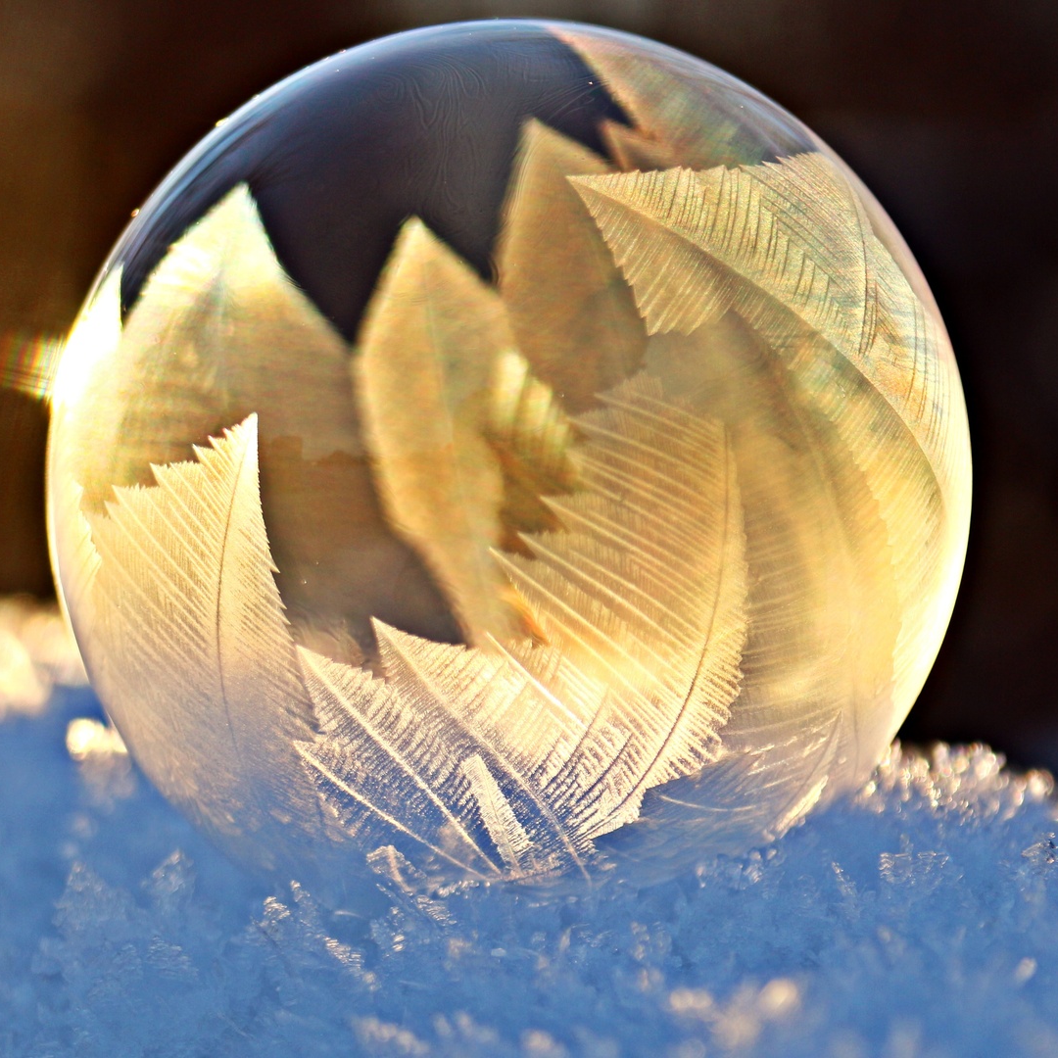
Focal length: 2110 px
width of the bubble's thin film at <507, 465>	7 centimetres.
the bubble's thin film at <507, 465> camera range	15 centimetres.
